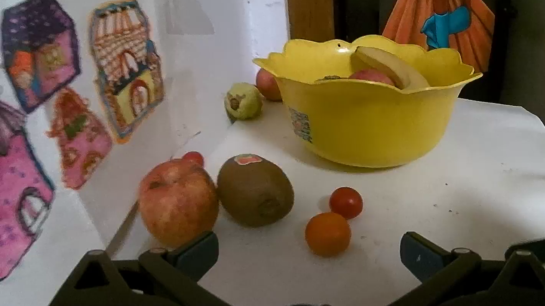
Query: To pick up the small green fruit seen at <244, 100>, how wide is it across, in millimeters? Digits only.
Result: 52
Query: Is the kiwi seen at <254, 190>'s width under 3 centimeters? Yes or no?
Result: no
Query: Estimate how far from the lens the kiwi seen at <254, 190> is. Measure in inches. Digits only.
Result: 7.7
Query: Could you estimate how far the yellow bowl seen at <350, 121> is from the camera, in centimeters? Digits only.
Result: 22.0
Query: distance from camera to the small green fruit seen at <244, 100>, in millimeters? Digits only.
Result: 373
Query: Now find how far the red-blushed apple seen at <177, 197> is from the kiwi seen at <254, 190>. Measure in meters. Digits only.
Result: 0.054
